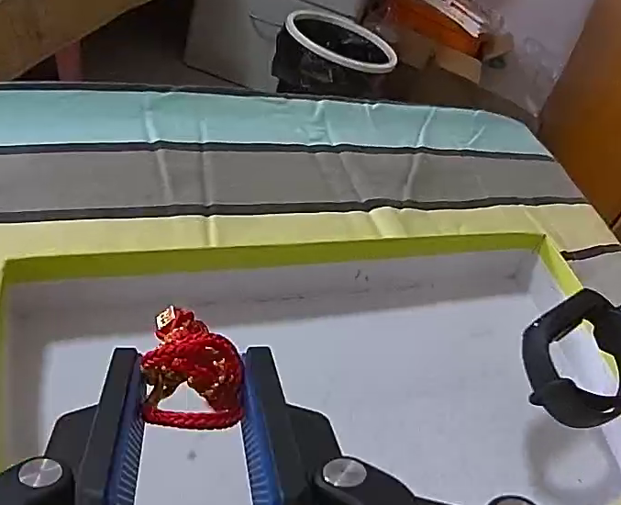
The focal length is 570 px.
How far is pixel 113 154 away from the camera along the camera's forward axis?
0.287 meters

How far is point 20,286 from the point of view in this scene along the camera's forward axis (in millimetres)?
191

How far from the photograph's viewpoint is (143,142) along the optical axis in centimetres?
30.1

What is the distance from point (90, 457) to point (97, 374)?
133 millimetres

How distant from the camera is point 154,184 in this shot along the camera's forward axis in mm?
283

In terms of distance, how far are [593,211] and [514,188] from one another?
8.5 cm

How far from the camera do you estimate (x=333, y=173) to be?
0.338m

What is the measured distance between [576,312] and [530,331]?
26 mm

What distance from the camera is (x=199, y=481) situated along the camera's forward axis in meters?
0.184

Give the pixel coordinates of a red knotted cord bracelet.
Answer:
[189,377]

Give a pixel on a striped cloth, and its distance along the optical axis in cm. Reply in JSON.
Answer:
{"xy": [111, 164], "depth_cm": 28.2}

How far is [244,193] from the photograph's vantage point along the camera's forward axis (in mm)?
301

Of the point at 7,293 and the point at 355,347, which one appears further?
the point at 355,347

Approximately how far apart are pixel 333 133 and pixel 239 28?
1030mm

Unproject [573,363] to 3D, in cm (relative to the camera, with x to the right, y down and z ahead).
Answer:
(14.8, 6.1, 28.5)

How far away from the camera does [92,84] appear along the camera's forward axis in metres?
0.320

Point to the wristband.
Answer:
(565,375)

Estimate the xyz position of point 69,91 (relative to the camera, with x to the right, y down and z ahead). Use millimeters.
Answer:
(-144, -98, 309)

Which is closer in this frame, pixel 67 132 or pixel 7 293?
pixel 7 293

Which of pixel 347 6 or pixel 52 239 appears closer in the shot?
pixel 52 239

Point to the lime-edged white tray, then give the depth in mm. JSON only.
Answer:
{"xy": [386, 252], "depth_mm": 263}
